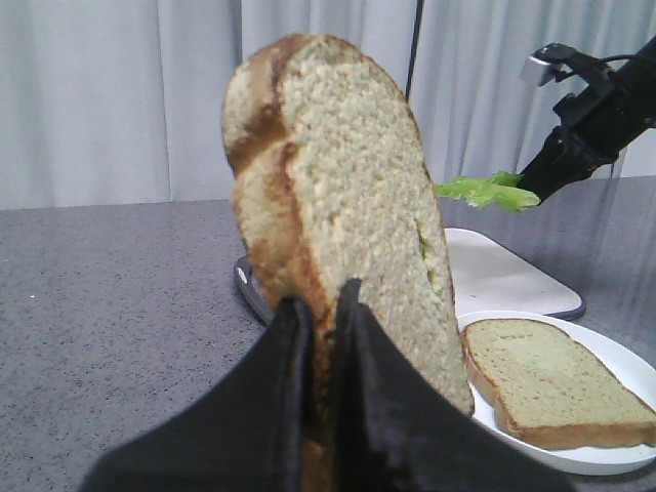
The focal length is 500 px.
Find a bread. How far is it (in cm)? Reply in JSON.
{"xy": [557, 399], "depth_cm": 36.7}
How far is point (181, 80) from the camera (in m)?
0.743
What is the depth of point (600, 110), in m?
0.459
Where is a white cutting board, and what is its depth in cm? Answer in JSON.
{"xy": [493, 279], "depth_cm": 59.0}
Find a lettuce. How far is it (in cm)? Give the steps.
Location: (497, 189)
Opposite edges: (444, 183), (535, 195)
Span in the image = sqrt((535 - 444)^2 + (195 - 183)^2) = 92 px
Actual span ≈ 9.4 cm
Distance = focal length * actual span / span in the image = 500 * 9.4 / 92 = 51.1 cm
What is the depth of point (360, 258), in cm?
12.8
